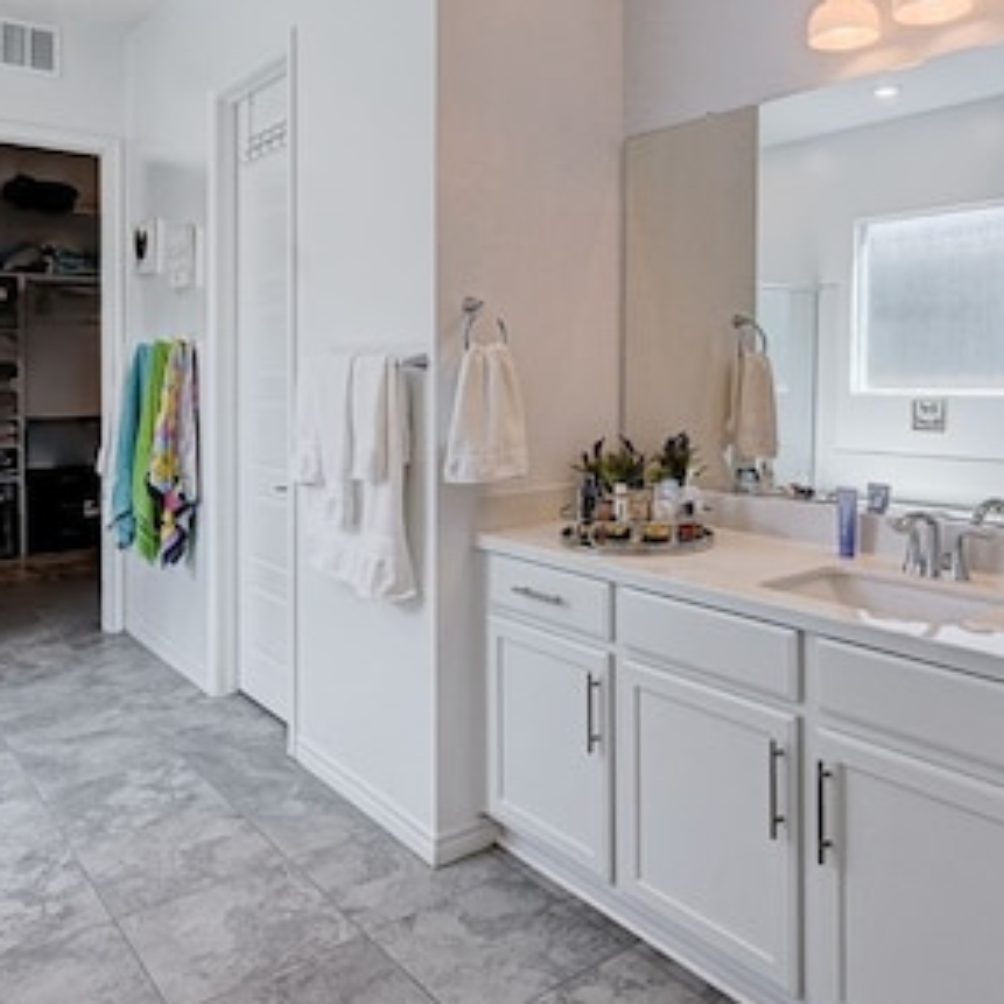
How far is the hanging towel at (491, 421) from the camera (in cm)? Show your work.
Edge pixels: (486, 341), (485, 485)
Actual span ≈ 37.6 cm
Span in pixels = √((486 - 485)² + (485 - 341)²) = 144 px
Focal length ≈ 940 px
Depth = focal length × actual span / span in pixels = 940 × 37.6 / 144 = 245.4 cm
